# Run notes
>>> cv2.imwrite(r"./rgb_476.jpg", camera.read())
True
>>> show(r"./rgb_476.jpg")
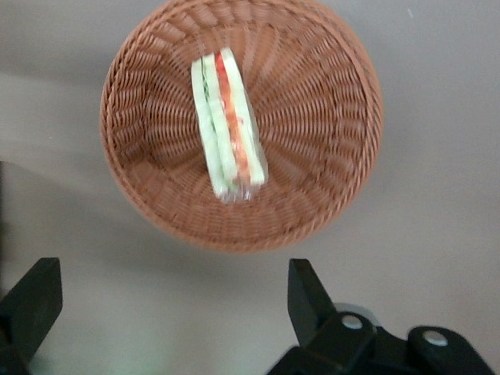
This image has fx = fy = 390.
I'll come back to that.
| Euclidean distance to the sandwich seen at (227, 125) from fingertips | 21.3 cm |
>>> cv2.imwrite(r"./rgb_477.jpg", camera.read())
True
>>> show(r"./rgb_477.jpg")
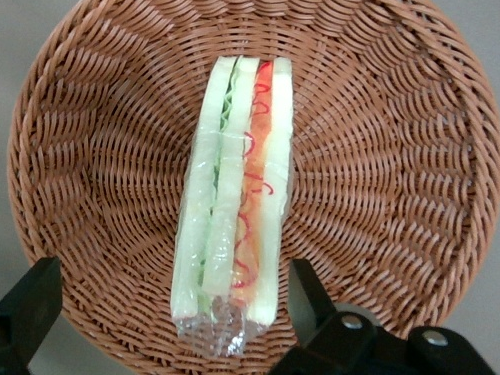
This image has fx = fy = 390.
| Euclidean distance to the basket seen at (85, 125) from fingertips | 14.0 cm |
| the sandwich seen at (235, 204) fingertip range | 4.0 cm |
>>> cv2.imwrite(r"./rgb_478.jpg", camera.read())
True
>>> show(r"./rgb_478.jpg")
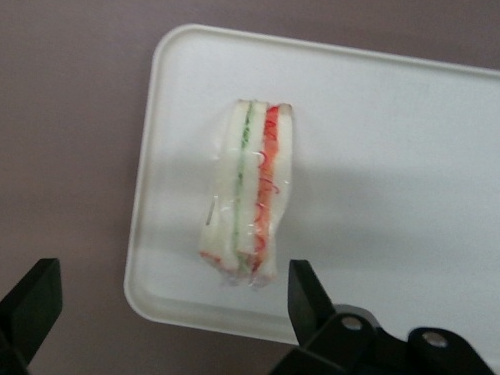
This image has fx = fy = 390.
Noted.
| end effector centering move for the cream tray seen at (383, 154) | 16.5 cm to the right; 1.2 cm up |
